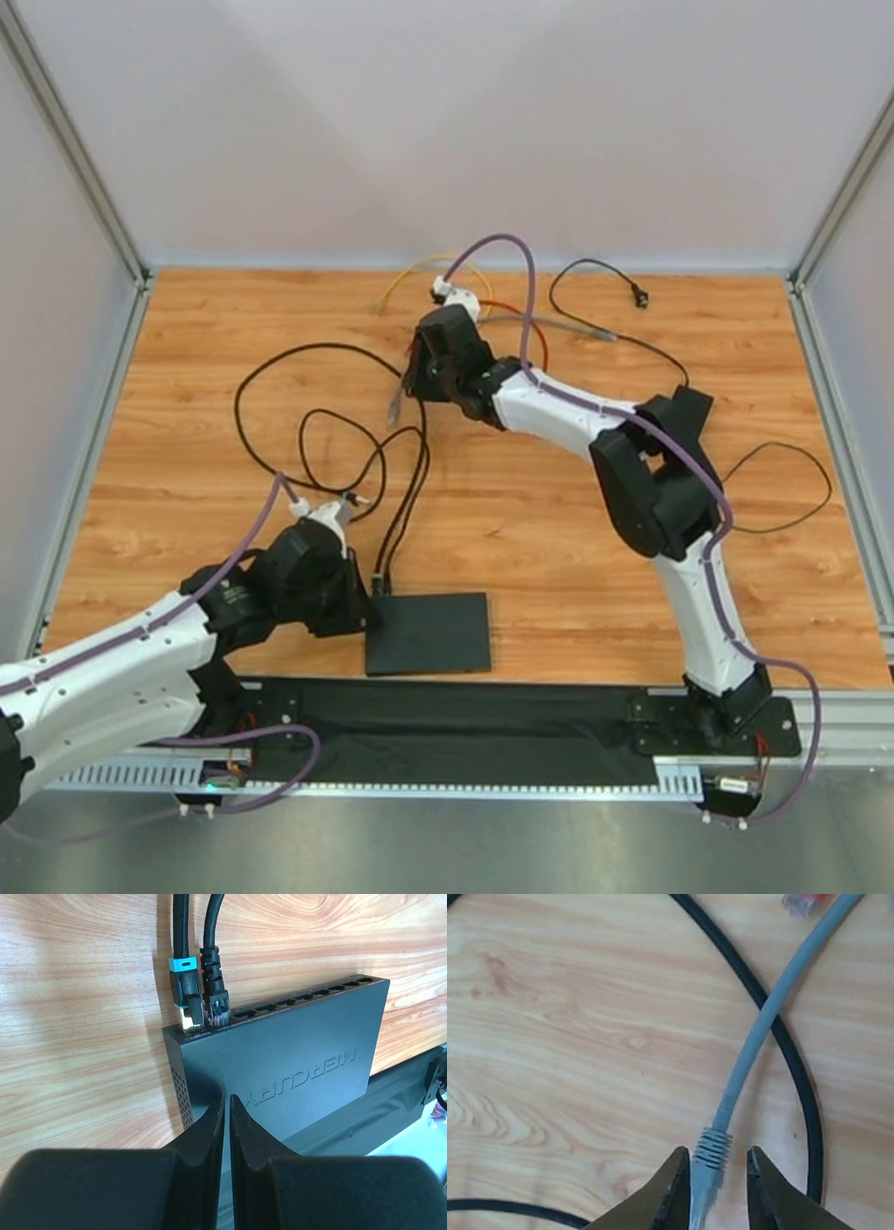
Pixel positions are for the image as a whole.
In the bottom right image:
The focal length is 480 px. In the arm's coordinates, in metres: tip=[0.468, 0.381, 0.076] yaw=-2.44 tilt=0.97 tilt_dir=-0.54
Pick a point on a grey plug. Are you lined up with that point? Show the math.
Grey plug: pixel (703, 1187)
Spot straight below the gripper: (777, 1148)
Gap right in the image ≈ -0.029 m
Gap up in the image ≈ -0.016 m
Image right, in the arm's axes = (cos(yaw), sin(yaw)) = (cos(-2.44), sin(-2.44)) = (-0.764, -0.645)
Image up, in the arm's axes = (-sin(yaw), cos(yaw)) = (0.645, -0.764)
Move = gap right × image right + gap up × image up = -0.029 × (-0.764, -0.645) + (-0.016) × (0.645, -0.764) = (0.012, 0.031) m
Goal = tip + move = (0.468, 0.381) + (0.012, 0.031) = (0.480, 0.412) m
Length of the move = √(0.012² + 0.031²) = 0.033 m
Lined up (within 0.02 m)? 0.033 ≥ 0.02, so no
